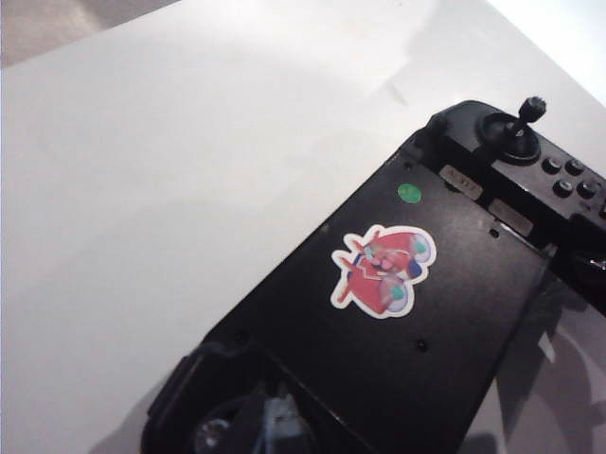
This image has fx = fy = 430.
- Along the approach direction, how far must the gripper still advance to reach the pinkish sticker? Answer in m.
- Around 0.077 m.
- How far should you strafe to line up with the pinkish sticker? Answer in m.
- 0.038 m right.
